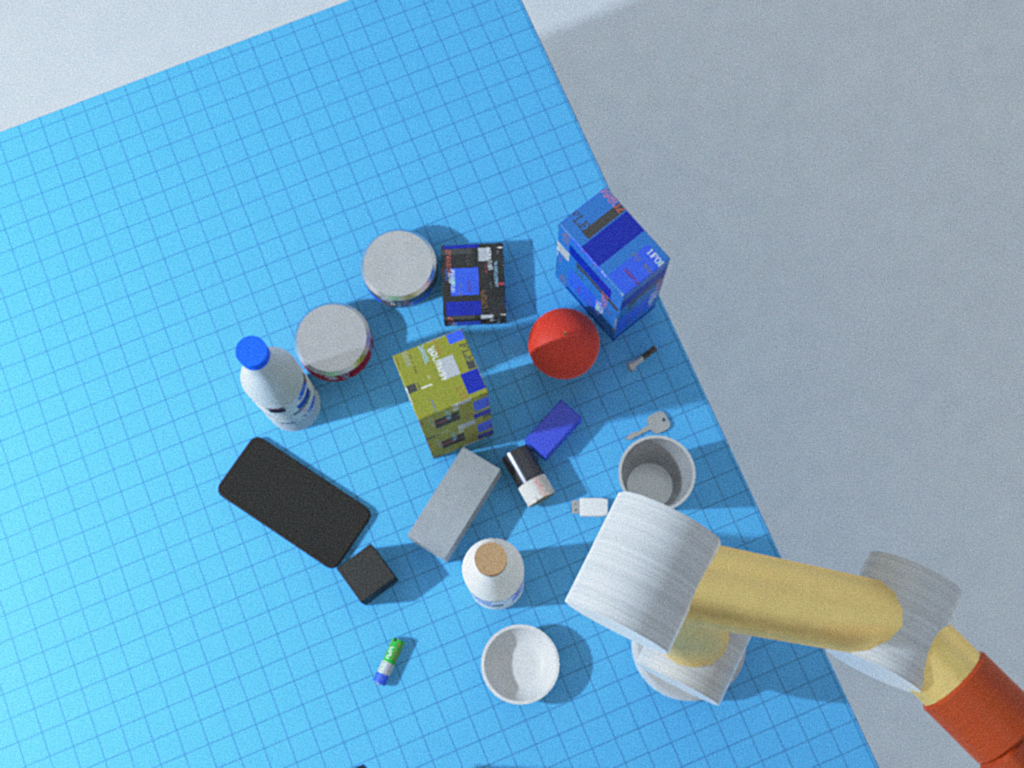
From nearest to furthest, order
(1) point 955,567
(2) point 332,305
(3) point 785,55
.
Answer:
(2) point 332,305 → (1) point 955,567 → (3) point 785,55

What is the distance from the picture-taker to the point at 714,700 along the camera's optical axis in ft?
4.09

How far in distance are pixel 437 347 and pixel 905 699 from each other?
121.7cm

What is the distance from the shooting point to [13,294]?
1488mm

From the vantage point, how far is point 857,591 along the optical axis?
43.96 inches

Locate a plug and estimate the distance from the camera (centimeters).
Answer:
[590,507], 141.2 centimeters

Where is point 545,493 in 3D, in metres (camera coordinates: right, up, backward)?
(0.036, -0.117, -1.393)

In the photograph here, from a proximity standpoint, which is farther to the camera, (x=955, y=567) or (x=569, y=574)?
(x=955, y=567)

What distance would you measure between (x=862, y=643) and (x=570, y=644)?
360mm

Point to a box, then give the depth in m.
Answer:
(609, 263), 1.310 m

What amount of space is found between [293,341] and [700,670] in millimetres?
583

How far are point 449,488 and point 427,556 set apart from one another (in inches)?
3.29

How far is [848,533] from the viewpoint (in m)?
2.15

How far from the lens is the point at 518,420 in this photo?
4.742 ft

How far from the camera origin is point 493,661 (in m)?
1.37

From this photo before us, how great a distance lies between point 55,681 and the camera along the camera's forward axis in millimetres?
1384

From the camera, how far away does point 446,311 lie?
1.45 metres

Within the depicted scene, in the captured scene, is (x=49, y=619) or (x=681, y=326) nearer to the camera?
(x=49, y=619)

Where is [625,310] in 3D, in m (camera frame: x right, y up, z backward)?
(0.120, 0.078, -1.370)
